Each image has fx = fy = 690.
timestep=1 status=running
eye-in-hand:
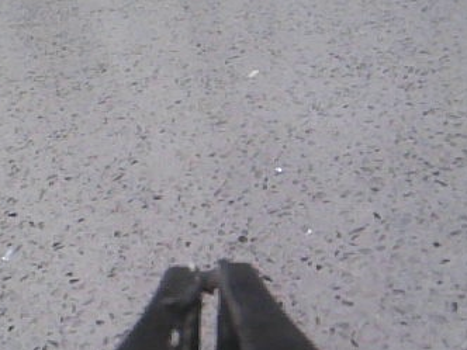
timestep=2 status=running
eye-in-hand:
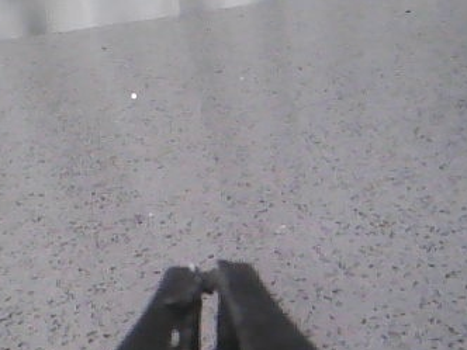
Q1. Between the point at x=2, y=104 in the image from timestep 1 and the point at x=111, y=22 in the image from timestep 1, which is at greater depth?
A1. The point at x=111, y=22 in the image from timestep 1.

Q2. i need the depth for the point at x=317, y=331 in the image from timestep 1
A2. Approximately 169 millimeters.

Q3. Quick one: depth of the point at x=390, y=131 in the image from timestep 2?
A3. 364 millimeters from the camera.

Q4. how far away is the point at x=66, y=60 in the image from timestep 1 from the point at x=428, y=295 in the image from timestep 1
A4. The distance is about 196 millimeters.

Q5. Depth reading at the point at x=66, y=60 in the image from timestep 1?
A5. Its depth is about 305 millimeters.

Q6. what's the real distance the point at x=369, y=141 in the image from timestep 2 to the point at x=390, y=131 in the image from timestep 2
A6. Around 15 millimeters, point to point.

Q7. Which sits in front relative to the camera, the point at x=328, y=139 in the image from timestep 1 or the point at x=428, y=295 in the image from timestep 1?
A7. The nearer one is the point at x=428, y=295 in the image from timestep 1.

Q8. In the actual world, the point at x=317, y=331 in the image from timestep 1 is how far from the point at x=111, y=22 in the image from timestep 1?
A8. The distance is about 212 millimeters.

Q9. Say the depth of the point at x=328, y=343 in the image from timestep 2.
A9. Close to 229 millimeters.

